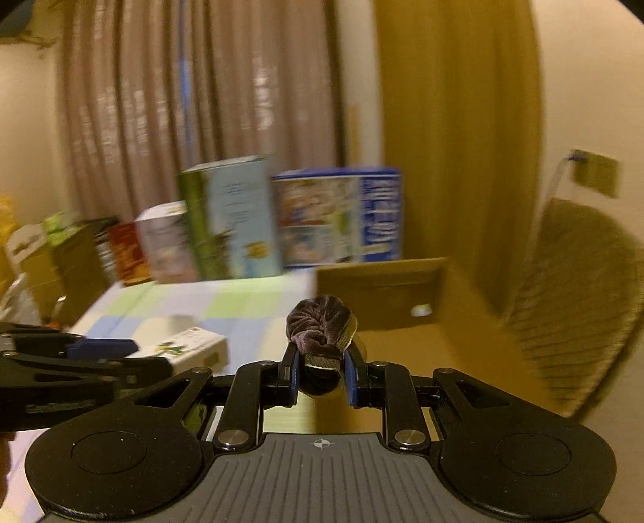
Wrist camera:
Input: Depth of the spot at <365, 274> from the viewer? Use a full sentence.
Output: The distance between the lens and the spot at <365, 274> is 446 millimeters.
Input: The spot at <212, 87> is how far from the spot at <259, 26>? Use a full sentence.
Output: A string stretched from the spot at <259, 26> to the spot at <212, 87> would measure 402 millimeters.
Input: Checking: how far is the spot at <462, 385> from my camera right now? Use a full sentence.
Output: The spot at <462, 385> lies at roughly 79 millimeters from the camera.
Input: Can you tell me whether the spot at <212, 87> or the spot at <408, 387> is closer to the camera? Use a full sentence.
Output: Of the spot at <212, 87> and the spot at <408, 387>, nearest the camera position is the spot at <408, 387>.
